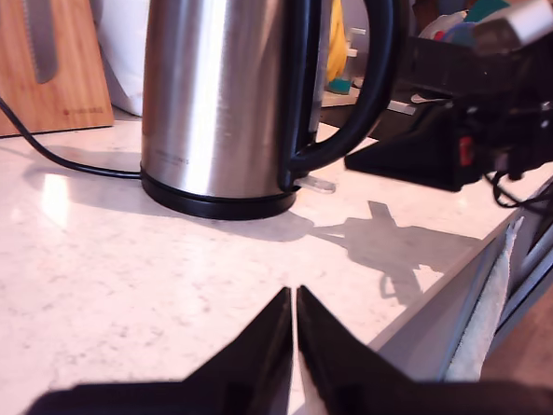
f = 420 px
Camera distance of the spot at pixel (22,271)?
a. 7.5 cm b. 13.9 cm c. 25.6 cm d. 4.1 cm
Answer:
c. 25.6 cm
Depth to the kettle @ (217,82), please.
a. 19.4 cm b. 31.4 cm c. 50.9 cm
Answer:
b. 31.4 cm
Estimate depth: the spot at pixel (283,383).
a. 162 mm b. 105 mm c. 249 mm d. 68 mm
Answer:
b. 105 mm
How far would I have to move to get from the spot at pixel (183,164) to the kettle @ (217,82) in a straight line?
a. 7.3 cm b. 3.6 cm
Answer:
a. 7.3 cm
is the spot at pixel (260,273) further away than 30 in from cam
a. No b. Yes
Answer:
a. No
